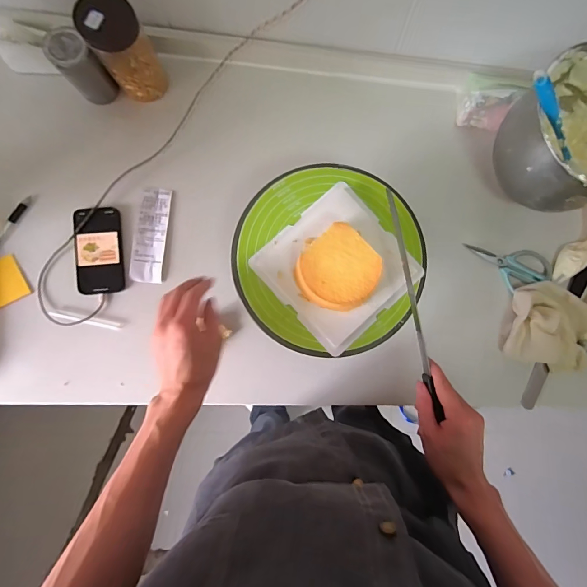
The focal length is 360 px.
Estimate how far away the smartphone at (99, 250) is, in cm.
62.1
